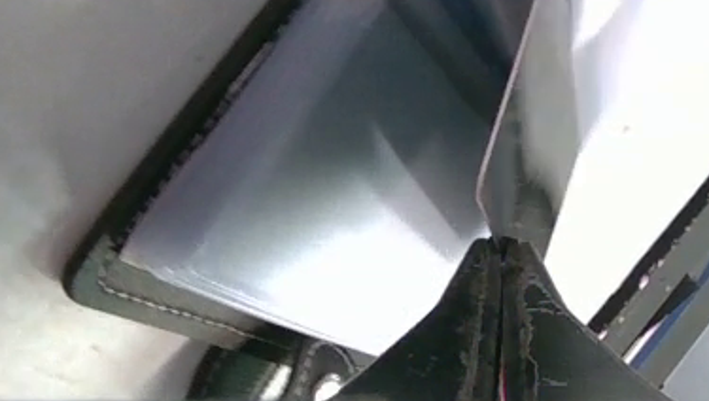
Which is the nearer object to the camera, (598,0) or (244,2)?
(244,2)

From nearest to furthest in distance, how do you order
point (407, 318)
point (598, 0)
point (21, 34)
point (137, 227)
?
point (21, 34), point (137, 227), point (598, 0), point (407, 318)

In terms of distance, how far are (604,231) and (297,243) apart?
0.520 feet

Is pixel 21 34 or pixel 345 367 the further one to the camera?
pixel 345 367

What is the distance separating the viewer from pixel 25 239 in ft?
0.419

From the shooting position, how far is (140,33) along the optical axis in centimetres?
12.1

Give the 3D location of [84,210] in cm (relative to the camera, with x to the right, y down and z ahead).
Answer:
(-3.9, 0.1, 13.1)

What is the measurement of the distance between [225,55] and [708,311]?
0.348m

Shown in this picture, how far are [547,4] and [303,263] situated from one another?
6.3 cm

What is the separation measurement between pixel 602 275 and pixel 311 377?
0.521 ft

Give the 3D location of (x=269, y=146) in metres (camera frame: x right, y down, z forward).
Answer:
(-0.012, -0.008, 0.129)

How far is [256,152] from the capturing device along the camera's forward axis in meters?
0.129

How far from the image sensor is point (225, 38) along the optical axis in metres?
0.130

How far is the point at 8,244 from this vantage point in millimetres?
127

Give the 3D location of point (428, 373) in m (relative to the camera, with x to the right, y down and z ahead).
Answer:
(0.008, 0.018, 0.086)

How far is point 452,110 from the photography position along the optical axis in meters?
0.155

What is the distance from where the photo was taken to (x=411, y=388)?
0.081 meters

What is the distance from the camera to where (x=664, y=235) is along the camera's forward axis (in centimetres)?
32.1

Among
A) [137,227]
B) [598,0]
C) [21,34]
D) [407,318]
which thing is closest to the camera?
[21,34]

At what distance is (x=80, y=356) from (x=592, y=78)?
112 mm

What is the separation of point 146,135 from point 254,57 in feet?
0.066

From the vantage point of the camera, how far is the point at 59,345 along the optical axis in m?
0.142
